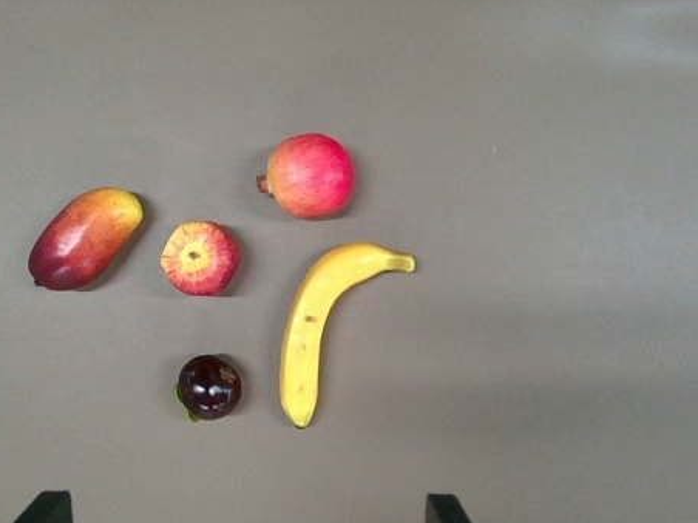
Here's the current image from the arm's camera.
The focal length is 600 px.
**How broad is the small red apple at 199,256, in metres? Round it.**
0.06 m

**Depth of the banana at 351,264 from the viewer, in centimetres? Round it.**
55 cm

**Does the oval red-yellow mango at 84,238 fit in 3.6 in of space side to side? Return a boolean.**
True

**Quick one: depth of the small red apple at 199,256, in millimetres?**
526 mm

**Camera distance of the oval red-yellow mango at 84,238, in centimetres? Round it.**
54 cm

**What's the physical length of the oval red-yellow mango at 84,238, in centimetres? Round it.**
12 cm

